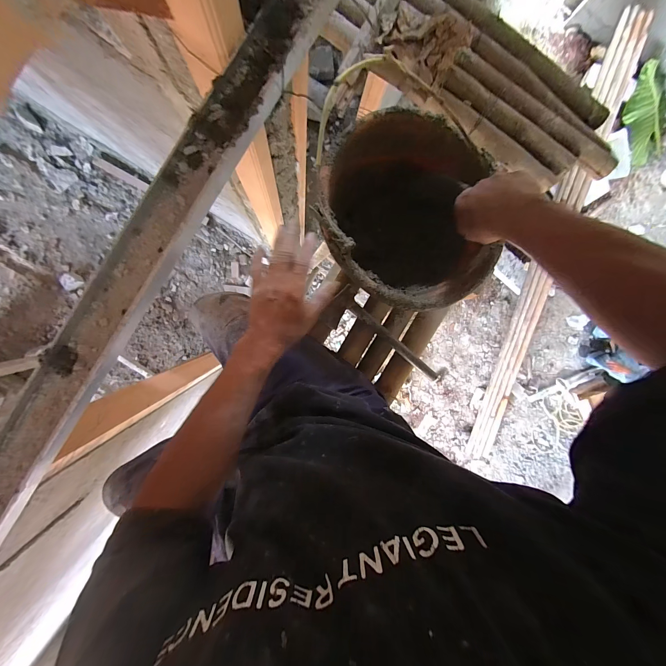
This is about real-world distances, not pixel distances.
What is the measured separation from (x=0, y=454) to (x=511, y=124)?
1179 mm

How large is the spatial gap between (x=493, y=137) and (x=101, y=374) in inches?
36.37

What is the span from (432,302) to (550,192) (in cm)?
236.4

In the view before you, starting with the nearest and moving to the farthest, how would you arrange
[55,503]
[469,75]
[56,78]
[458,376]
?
1. [469,75]
2. [55,503]
3. [56,78]
4. [458,376]

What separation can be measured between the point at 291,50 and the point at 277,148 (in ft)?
1.143

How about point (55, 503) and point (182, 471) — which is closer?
point (182, 471)

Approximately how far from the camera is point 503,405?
7.545 feet

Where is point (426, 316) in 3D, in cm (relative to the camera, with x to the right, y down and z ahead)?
(20.1, -3.4, 62.0)

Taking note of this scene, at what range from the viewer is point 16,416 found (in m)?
0.419

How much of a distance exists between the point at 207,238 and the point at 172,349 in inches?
34.77

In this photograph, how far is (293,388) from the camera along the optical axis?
1.470 ft

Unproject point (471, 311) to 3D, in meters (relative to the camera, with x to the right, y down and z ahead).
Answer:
(1.159, -0.174, 2.400)

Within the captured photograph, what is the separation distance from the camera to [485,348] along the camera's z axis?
241.7cm

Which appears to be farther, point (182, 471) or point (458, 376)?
point (458, 376)

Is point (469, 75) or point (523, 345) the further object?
point (523, 345)

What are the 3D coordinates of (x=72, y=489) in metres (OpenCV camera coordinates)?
(-0.708, 0.427, 0.777)

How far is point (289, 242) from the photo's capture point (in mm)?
346

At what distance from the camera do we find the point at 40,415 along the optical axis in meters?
0.430

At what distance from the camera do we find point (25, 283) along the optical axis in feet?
6.618

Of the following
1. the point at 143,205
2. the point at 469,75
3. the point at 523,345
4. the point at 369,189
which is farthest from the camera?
the point at 523,345

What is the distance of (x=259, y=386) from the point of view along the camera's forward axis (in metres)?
0.331

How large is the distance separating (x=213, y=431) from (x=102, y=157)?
8.667 ft

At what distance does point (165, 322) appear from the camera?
2171 mm
